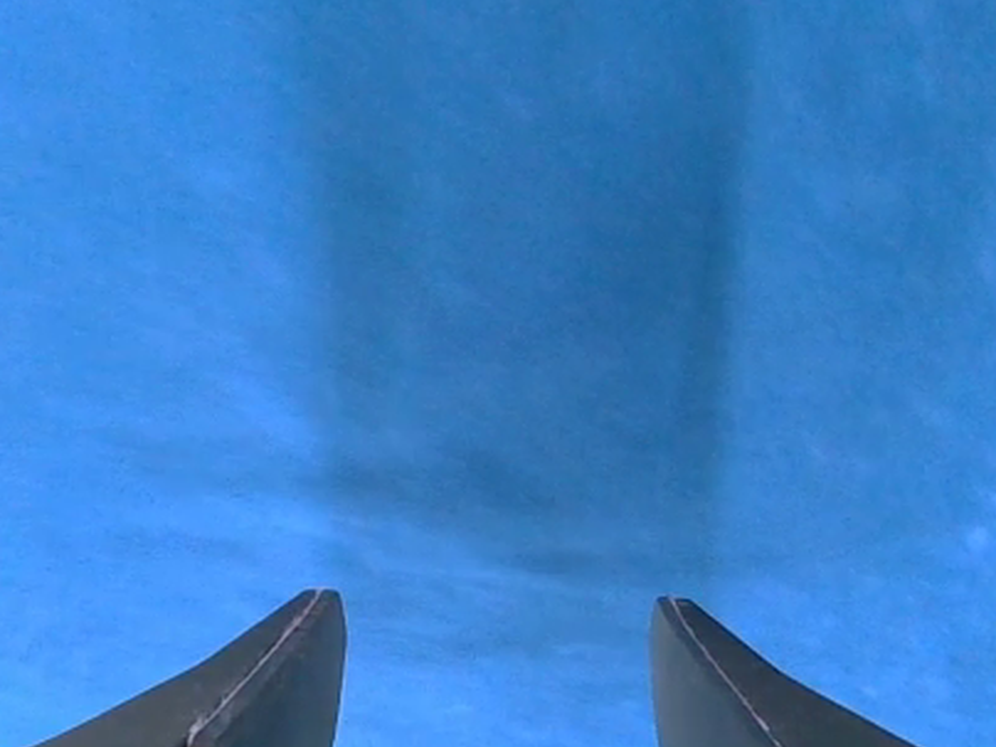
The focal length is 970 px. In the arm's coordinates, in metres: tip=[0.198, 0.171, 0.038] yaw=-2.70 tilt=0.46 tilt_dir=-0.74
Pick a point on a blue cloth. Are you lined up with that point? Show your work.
Blue cloth: at (514, 274)
Going straight down, the gripper lands at: (519, 543)
Offset right in the image ≈ -0.002 m
Offset up in the image ≈ 0.047 m
Image right, in the arm's axes = (cos(yaw), sin(yaw)) = (cos(-2.70), sin(-2.70)) = (-0.904, -0.427)
Image up, in the arm's axes = (-sin(yaw), cos(yaw)) = (0.427, -0.904)
Move = offset right × image right + offset up × image up = -0.002 × (-0.904, -0.427) + 0.047 × (0.427, -0.904) = (0.022, -0.042) m
New position = tip + move = (0.198, 0.171) + (0.022, -0.042) = (0.220, 0.129) m
Distance to move = √(0.022² + (-0.042)²) = 0.047 m
Lined up (within 0.02 m)? 0.047 ≥ 0.02, so no
